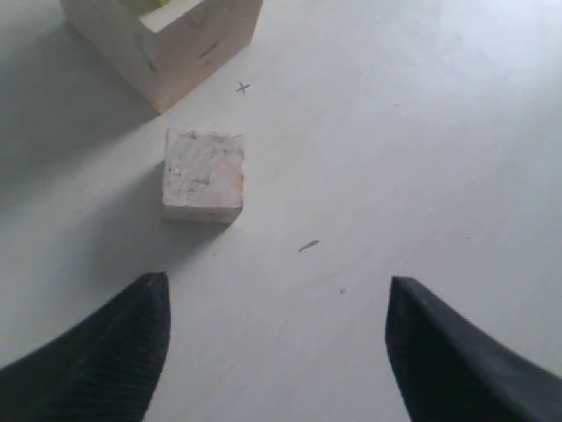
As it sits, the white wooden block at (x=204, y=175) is 4 cm tall.
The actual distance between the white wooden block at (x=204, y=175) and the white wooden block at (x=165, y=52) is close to 6 cm.
